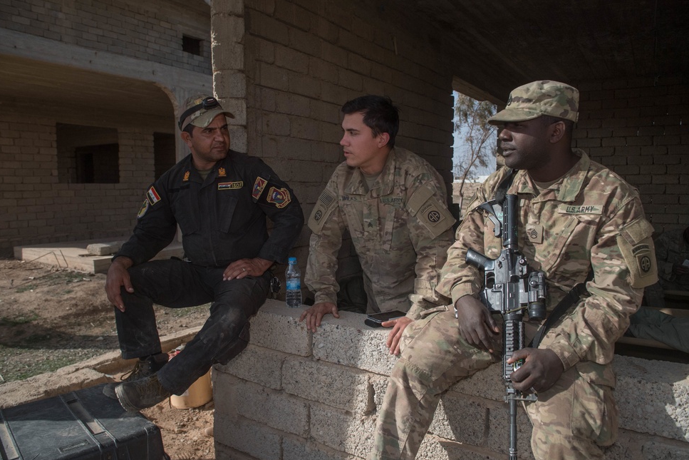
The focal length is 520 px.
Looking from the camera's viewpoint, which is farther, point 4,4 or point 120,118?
point 120,118

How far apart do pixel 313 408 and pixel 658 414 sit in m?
1.62

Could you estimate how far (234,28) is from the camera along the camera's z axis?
3357 millimetres

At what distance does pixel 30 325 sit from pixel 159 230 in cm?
353

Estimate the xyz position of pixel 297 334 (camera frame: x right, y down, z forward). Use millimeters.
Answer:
(-255, 568, 2848)

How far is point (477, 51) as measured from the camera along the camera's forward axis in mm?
6495

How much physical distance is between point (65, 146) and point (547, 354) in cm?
1482

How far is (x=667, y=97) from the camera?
7.91 meters

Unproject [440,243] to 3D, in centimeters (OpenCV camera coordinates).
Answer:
(54, 8, 293)

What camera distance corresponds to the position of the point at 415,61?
212 inches

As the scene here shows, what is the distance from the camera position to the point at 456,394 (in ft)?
7.65

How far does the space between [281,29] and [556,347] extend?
2.84m

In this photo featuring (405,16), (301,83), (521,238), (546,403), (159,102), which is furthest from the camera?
(159,102)

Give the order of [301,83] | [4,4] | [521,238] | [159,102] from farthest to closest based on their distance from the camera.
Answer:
[159,102], [4,4], [301,83], [521,238]

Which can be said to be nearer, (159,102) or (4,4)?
(4,4)

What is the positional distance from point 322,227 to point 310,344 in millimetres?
775

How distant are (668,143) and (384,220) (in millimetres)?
6728

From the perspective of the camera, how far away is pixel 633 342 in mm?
3222

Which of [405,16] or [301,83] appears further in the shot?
[405,16]

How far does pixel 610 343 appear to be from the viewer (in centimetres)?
190

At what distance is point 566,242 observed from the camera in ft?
6.91

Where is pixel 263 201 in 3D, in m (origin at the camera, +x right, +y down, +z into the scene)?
(-0.49, -0.17, 3.19)

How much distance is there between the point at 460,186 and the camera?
2044 centimetres
